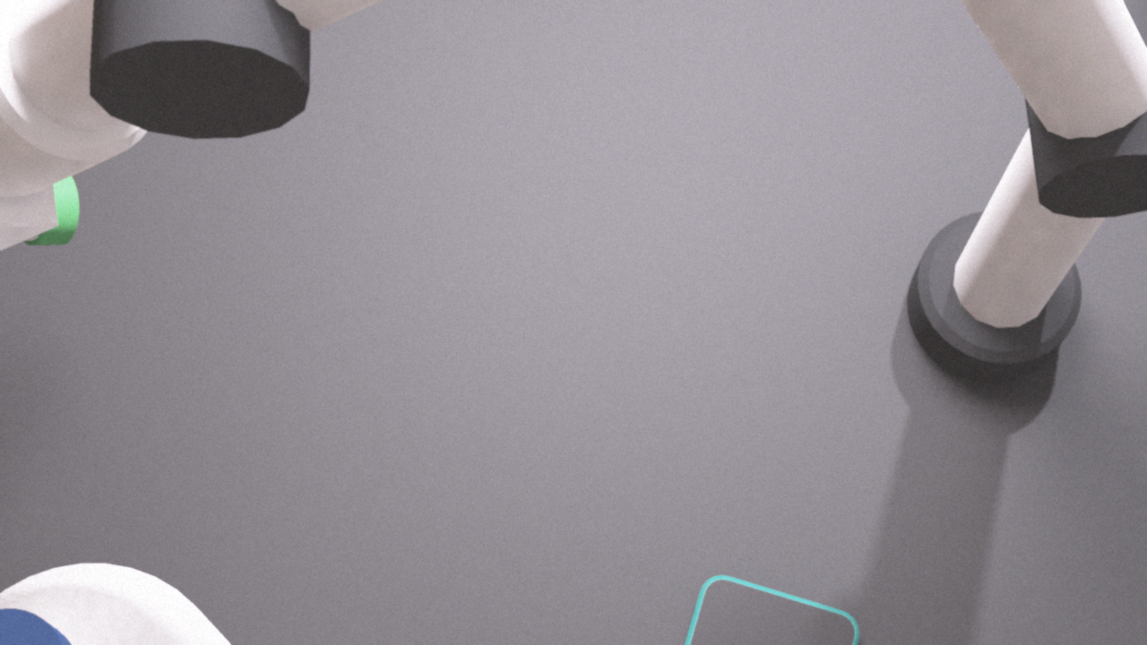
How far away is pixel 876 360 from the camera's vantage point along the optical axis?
0.825 meters

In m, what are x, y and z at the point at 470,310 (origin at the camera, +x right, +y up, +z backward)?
(-0.045, 0.005, -0.831)

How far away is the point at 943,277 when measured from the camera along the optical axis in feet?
2.627

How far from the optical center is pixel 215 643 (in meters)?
0.546

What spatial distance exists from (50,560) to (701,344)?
0.294 meters

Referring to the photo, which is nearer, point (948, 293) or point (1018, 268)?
point (1018, 268)

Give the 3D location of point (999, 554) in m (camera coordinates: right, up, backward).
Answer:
(0.181, -0.098, -0.795)

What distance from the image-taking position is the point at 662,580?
2.593ft

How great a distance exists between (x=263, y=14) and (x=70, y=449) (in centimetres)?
41.2

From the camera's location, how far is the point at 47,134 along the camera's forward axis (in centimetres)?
51.2

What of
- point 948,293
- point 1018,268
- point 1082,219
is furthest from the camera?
point 948,293

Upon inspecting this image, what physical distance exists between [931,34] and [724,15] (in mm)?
97

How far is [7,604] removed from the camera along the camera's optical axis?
531 millimetres

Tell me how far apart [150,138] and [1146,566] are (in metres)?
0.479

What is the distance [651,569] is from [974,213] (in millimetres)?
209

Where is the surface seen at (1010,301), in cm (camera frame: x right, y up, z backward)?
(17.8, 0.9, -76.5)

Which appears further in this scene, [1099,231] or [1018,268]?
[1099,231]

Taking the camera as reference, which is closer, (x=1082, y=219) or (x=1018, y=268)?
(x=1082, y=219)

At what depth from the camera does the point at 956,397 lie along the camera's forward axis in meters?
0.819

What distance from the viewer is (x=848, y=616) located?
0.778 m

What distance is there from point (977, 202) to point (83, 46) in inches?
19.04

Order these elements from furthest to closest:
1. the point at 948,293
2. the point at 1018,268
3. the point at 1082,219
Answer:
the point at 948,293 → the point at 1018,268 → the point at 1082,219

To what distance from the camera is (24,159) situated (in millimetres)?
522
